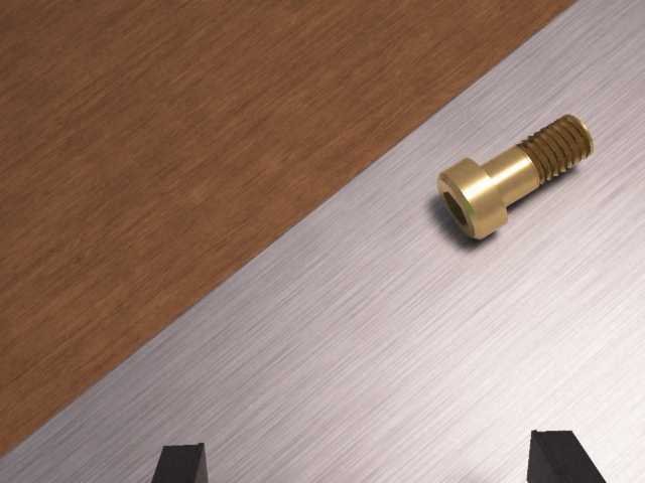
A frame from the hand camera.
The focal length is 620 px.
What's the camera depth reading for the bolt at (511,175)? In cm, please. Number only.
19.0
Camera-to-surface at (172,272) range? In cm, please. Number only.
108.8
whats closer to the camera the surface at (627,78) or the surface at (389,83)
surface at (627,78)
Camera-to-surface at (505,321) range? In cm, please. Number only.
19.2
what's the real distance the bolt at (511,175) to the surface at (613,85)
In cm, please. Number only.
6.2
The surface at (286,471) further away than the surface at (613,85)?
No
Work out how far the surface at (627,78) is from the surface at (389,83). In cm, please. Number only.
96.4
